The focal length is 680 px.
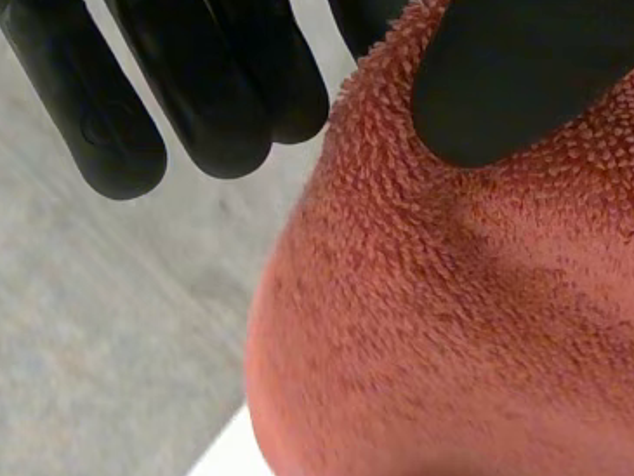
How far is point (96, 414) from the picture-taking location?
644 millimetres

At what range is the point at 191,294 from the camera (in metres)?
0.690

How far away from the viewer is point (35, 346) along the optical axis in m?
0.625

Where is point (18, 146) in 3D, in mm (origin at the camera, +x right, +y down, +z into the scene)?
(-281, -86, 628)

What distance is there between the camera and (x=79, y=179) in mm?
649

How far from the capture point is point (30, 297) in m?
0.626

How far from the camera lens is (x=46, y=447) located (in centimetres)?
62.4

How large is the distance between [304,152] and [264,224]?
95mm

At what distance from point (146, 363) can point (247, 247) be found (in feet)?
0.500

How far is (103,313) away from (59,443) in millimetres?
121

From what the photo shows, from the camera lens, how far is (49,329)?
631mm

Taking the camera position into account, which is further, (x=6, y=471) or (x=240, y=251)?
(x=240, y=251)

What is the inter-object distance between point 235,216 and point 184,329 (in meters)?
0.125

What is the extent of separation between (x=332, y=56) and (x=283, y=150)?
0.429ft

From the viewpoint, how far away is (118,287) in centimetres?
65.9

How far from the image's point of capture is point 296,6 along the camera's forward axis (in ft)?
2.498

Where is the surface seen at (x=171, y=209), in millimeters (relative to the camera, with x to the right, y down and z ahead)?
(-147, -29, 685)

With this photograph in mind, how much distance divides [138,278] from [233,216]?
117 mm

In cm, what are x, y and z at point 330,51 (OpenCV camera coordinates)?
(1.6, -21.7, 77.5)
